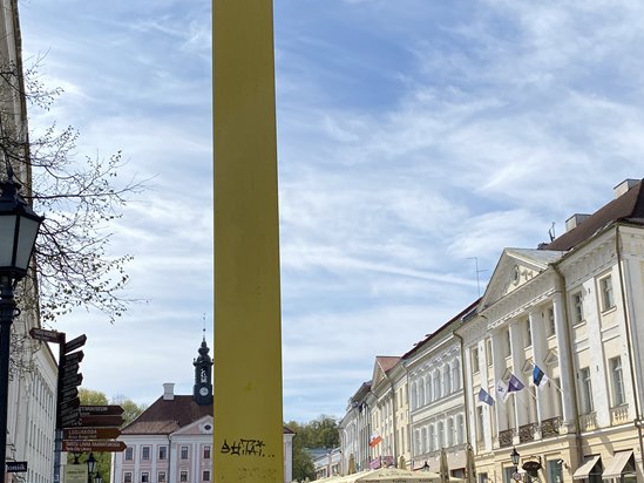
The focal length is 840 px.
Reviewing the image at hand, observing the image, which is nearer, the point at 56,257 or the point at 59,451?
the point at 56,257

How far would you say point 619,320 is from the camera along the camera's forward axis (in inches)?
1369

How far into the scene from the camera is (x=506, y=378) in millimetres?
45175

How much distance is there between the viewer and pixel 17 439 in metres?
42.8

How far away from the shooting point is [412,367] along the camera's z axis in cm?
6513

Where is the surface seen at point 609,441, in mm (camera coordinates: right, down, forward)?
(12359, 8598, 34812)

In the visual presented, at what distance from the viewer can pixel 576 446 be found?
1468 inches

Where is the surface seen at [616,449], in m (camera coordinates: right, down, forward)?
(12.42, 8.78, 34.11)

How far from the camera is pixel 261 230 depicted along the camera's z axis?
132 inches

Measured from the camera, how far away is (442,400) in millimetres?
56728

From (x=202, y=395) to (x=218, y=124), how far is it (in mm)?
26137

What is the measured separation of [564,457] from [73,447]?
28.9m

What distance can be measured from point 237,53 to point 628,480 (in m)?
34.4

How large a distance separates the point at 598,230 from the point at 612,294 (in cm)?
344

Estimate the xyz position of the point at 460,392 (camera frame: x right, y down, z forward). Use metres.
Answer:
(8.97, 9.76, 53.23)

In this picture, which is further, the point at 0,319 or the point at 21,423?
the point at 21,423

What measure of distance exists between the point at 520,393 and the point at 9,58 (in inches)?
1194

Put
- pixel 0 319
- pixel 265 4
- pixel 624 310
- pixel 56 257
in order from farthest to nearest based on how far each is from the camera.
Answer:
pixel 624 310
pixel 56 257
pixel 0 319
pixel 265 4

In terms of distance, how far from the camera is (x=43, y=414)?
199 ft

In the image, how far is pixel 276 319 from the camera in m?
3.27

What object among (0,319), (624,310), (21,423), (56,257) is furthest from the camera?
(21,423)

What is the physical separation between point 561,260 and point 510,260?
18.4 feet

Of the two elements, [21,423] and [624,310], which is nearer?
[624,310]
